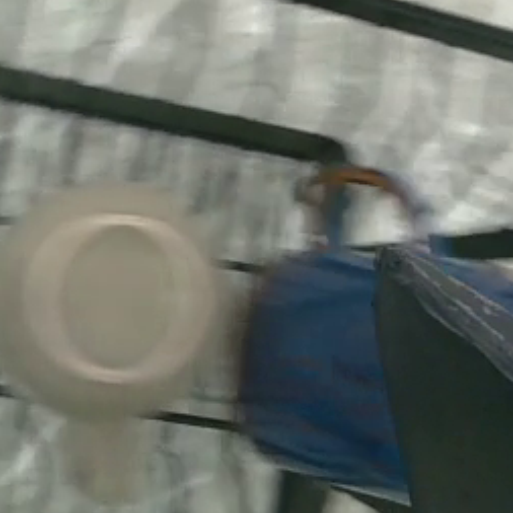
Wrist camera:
Q1. How far should the jaws open to grab the small beige mug?
A1. 5.7 centimetres

Q2. Guess how far the small beige mug is from the lens.
A2. 18.5 centimetres

Q3. what's the real distance the small beige mug seen at (104,313) to the small dark-blue cup seen at (321,363)
A3. 5.6 centimetres

